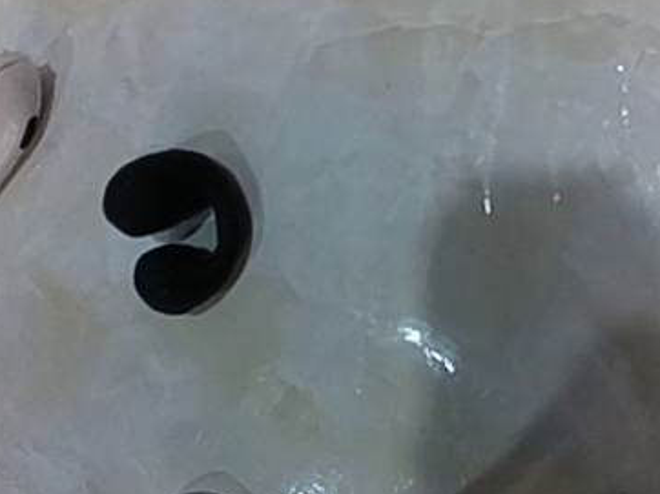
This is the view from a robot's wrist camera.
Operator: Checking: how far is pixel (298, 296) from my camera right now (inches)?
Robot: Roughly 4.0 inches
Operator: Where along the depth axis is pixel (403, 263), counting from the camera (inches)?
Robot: Roughly 3.8 inches
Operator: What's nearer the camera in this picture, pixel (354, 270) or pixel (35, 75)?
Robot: Pixel (354, 270)
